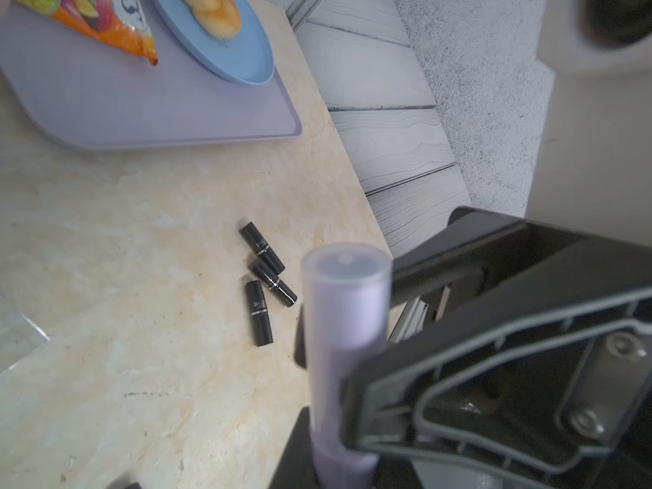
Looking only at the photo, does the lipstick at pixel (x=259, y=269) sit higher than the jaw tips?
Yep.

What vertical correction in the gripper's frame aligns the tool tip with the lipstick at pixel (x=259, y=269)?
Down by 3.2 inches.

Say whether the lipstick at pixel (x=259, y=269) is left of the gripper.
Yep.

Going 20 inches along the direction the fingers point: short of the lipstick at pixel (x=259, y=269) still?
Nope.

